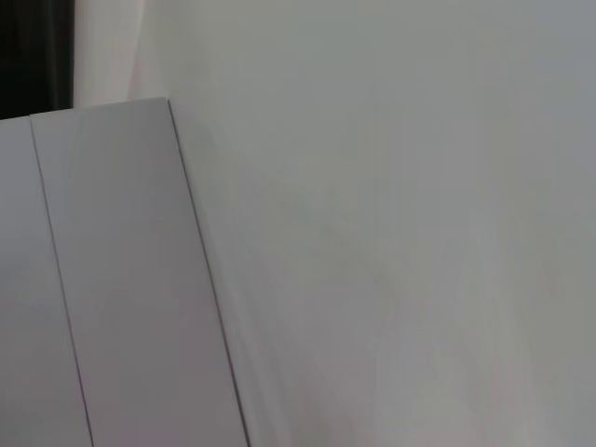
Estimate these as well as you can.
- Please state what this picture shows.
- The picture shows a close view of plain, pale grey surfaces, with a flat panel marked by a thin dark line on the left and a small dark area in the upper left corner.
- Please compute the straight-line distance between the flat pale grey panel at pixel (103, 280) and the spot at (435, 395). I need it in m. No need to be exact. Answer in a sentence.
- The flat pale grey panel at pixel (103, 280) and the spot at (435, 395) sit about 0.66 m from each other.
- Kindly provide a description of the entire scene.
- Most of the view is occupied by a smooth, pale grey or white surface with soft shading and no distinct markings. On the left is a flat, pale grey panel with straight edges, divided lengthwise by a thin dark line. Above the panel, in the upper left corner, there is a very dark area beside a pale strip.
